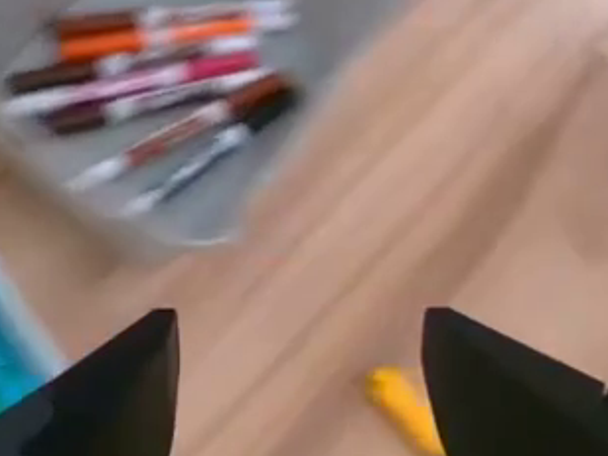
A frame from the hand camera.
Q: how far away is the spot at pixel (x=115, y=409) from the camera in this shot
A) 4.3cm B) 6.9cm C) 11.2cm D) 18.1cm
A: B)
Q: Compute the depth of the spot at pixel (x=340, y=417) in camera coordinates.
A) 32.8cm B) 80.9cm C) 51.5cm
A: A)
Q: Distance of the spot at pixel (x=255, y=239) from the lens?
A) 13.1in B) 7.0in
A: A)
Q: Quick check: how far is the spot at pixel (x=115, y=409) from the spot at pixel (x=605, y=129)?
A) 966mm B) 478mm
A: B)
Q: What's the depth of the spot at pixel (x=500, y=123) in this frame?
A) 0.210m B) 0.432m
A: B)
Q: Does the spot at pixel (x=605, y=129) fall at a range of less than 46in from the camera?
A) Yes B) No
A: A)
